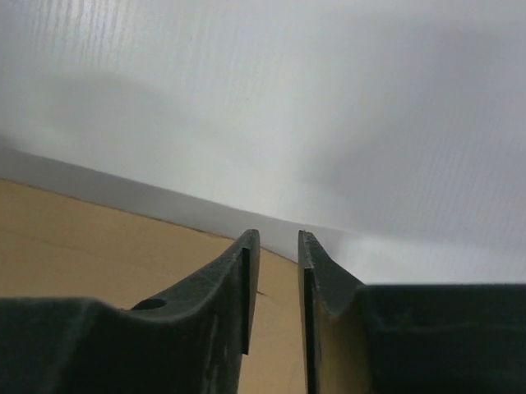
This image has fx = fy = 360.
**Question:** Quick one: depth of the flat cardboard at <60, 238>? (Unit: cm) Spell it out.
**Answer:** Twenty-one centimetres

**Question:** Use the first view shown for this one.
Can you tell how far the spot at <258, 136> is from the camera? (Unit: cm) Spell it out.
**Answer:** Twenty centimetres

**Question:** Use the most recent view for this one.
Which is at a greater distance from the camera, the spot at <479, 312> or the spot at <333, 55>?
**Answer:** The spot at <333, 55>

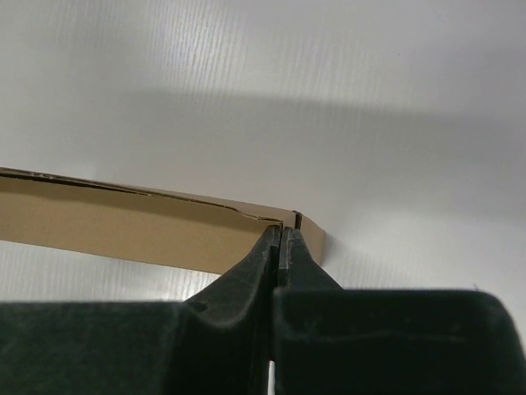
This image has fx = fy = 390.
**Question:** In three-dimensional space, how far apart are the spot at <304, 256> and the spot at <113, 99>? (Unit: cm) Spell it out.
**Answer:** Twenty-seven centimetres

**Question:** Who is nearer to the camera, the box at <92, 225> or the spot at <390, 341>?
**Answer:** The spot at <390, 341>

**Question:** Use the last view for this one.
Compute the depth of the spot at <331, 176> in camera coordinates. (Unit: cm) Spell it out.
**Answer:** Twenty-eight centimetres

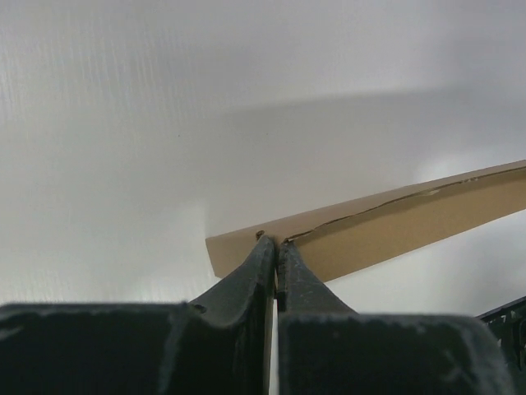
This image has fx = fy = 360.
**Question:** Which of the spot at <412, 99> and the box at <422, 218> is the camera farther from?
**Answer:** The spot at <412, 99>

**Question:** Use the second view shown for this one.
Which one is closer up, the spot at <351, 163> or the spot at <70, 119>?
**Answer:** The spot at <351, 163>

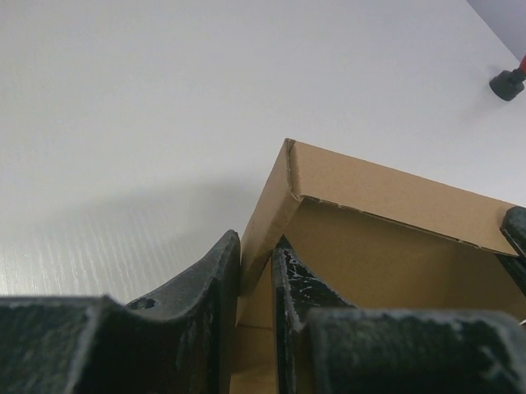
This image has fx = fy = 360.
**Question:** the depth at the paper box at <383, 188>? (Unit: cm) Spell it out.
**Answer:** Twelve centimetres

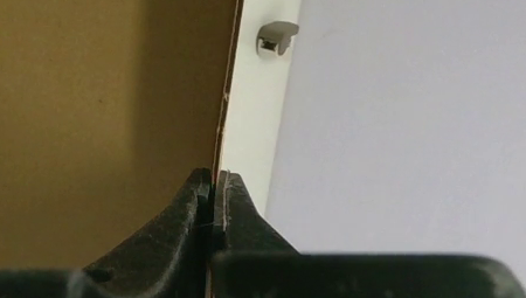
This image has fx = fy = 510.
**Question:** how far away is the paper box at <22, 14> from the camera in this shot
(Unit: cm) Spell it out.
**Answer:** Fourteen centimetres

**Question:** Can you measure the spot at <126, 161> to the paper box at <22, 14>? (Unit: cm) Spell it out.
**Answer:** Five centimetres

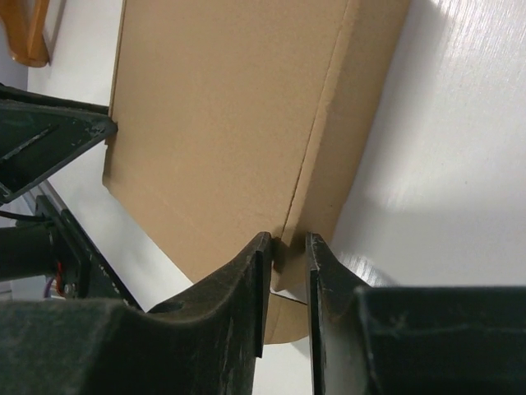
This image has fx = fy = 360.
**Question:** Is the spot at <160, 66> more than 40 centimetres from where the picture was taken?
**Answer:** No

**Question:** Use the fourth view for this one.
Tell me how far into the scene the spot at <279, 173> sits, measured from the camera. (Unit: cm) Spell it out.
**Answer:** Twelve centimetres

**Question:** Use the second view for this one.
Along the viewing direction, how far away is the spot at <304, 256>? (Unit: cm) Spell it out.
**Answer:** Eleven centimetres

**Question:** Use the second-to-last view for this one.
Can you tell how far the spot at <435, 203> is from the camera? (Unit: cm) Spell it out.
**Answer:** Sixty-five centimetres

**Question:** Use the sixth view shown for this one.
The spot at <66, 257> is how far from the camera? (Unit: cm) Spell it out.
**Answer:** Forty-three centimetres

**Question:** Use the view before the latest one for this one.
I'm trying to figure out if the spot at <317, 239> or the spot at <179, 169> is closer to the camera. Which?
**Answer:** The spot at <179, 169>

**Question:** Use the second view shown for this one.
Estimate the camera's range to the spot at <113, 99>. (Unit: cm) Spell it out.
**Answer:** Thirty-three centimetres

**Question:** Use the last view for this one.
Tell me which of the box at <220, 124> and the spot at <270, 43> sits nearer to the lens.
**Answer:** The spot at <270, 43>

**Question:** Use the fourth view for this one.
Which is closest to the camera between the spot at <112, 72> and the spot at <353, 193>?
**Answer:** The spot at <353, 193>

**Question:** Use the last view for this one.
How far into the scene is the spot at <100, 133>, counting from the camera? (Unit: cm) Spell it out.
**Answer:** Twenty-six centimetres

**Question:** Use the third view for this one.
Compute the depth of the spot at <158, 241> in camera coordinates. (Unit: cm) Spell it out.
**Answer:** Twenty-seven centimetres

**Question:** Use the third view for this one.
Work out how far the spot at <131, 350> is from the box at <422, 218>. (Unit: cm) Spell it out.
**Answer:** Eighteen centimetres

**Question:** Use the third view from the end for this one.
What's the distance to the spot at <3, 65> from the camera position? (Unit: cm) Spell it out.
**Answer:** Twenty-four centimetres

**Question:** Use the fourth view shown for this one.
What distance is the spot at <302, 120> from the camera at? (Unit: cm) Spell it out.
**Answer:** Thirty-two centimetres

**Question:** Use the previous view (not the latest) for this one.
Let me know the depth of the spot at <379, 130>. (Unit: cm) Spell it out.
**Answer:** Sixty-four centimetres

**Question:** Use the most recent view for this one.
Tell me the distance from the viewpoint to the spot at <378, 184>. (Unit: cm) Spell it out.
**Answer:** Fourteen centimetres

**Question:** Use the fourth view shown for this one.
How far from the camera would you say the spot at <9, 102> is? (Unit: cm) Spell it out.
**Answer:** Twenty-three centimetres

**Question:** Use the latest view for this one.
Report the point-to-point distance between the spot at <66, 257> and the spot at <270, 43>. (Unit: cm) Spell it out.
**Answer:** Thirty-eight centimetres

